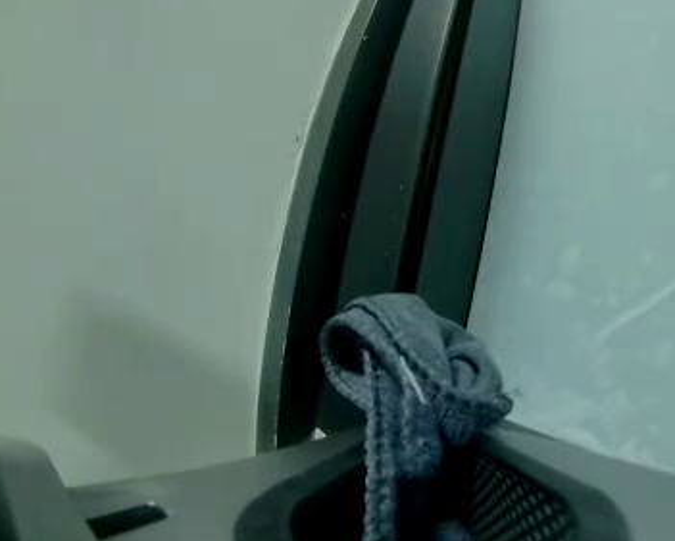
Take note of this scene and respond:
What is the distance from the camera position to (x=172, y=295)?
0.183m

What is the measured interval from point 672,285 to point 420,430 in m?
0.145

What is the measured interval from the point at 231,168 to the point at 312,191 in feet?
0.202

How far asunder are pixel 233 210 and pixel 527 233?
0.186m

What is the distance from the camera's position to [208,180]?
0.183 meters

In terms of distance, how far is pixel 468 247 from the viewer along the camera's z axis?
169mm

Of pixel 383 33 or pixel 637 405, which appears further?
pixel 383 33

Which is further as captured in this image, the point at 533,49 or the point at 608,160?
the point at 533,49

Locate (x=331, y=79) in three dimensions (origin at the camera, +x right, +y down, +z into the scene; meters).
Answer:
(-0.010, -0.126, 0.180)

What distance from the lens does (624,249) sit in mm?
104

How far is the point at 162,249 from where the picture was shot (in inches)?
7.00

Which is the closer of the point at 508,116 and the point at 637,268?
the point at 637,268

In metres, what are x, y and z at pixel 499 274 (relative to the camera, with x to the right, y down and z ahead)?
(0.102, 0.002, 0.165)

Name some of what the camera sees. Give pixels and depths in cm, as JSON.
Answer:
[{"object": "bunched blue-grey cloth", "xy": [404, 374], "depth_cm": 8.1}]

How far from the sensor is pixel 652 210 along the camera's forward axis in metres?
0.092

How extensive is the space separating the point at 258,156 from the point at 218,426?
184 mm

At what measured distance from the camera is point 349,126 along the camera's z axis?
16.5 centimetres

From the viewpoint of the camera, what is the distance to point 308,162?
178mm
